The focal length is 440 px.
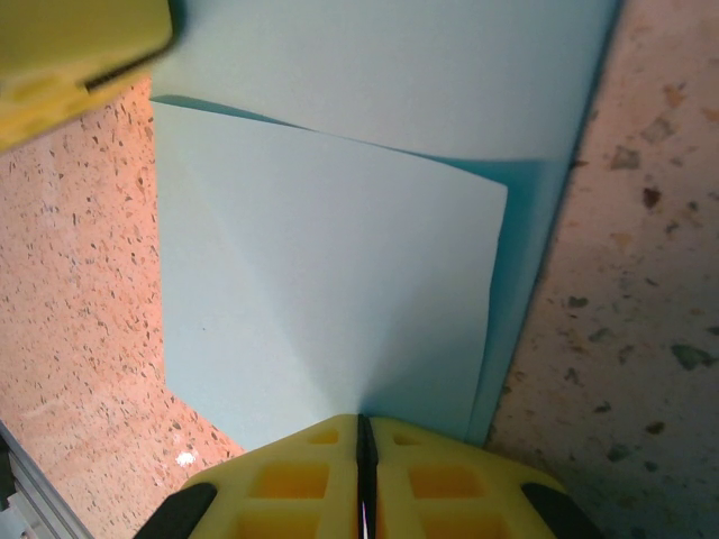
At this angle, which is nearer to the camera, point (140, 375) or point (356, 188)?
point (356, 188)

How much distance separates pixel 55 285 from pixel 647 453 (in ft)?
0.644

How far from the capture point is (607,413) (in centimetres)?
6.4

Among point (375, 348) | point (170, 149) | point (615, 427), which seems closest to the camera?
point (615, 427)

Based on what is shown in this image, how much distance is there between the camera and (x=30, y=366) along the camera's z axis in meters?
0.218

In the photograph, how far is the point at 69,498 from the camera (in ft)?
0.789

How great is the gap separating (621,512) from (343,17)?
0.292 ft

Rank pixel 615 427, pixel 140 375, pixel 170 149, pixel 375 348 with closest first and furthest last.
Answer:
1. pixel 615 427
2. pixel 375 348
3. pixel 170 149
4. pixel 140 375

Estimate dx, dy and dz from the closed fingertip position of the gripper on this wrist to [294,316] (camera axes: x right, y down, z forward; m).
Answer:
(-0.016, -0.025, 0.004)

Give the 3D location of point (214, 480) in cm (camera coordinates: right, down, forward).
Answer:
(-2.1, 3.0, 6.4)

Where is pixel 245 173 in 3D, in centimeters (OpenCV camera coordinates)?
(-2.5, -2.1, 9.4)

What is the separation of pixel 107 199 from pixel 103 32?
66mm

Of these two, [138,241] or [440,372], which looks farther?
[138,241]

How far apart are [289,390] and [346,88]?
0.069m

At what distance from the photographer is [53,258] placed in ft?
0.545

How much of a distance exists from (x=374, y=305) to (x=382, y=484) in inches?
1.25

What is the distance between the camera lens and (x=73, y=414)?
0.659ft

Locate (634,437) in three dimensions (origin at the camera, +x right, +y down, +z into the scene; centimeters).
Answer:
(3.9, 2.3, 6.2)

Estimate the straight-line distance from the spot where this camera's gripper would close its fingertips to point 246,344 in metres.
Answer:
0.038

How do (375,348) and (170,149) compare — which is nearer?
(375,348)

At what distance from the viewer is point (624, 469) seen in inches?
2.53

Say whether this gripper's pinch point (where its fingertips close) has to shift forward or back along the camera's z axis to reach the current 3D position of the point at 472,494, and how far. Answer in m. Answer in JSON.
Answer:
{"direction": "back", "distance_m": 0.026}

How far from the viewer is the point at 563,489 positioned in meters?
0.068

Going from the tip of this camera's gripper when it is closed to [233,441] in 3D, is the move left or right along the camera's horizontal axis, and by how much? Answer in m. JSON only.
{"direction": "left", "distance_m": 0.038}

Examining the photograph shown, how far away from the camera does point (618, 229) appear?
2.23 inches

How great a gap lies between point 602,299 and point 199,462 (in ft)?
0.429

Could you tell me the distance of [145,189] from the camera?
4.62 inches
